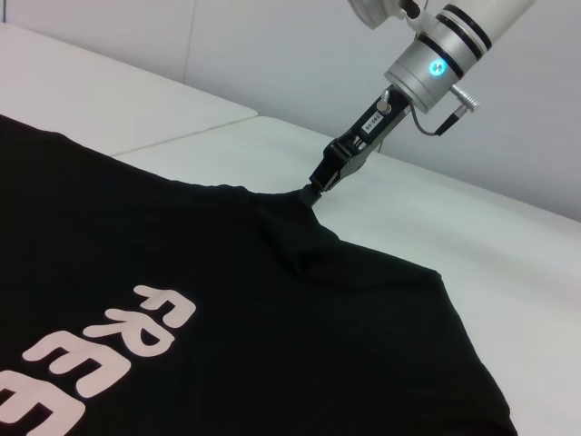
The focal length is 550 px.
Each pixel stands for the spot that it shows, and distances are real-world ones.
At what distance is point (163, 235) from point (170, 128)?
30.5 centimetres

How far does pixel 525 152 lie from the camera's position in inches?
31.70

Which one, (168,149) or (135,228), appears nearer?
(135,228)

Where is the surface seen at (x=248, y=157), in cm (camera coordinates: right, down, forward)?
(-4.5, -8.1, 69.2)

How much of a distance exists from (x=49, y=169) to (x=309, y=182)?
0.289m

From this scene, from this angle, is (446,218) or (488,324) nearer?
(488,324)

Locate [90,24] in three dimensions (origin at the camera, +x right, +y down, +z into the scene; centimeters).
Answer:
(-34.1, -34.8, 98.3)

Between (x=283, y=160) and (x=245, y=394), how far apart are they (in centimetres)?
44.3

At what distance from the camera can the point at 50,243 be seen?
15.76 inches

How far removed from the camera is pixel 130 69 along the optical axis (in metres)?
0.947

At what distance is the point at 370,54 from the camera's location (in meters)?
0.834

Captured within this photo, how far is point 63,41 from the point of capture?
3.326 ft

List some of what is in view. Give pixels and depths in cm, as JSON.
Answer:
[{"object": "shirt", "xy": [226, 309], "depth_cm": 37.9}]

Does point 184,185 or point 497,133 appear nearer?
point 184,185

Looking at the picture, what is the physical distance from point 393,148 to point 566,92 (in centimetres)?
24.7

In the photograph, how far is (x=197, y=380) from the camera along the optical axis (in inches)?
12.25

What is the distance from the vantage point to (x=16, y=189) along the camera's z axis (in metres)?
0.466

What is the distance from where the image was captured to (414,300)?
1.468 ft
